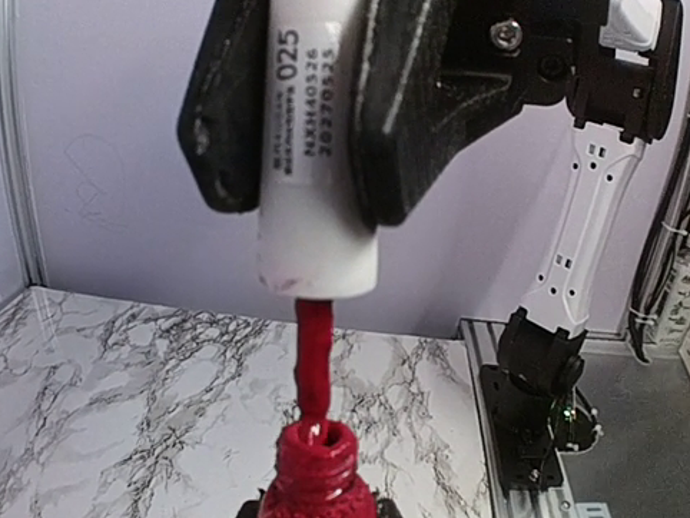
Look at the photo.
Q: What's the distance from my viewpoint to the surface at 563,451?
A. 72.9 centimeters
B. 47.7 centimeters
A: B.
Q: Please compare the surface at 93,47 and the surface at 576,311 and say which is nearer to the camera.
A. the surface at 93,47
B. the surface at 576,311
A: B.
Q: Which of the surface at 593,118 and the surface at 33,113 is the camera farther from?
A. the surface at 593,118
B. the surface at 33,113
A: B.
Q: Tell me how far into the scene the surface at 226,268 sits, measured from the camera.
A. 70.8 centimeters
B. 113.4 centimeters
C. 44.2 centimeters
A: A.
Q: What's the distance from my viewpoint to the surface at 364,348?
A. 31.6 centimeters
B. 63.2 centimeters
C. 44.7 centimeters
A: B.
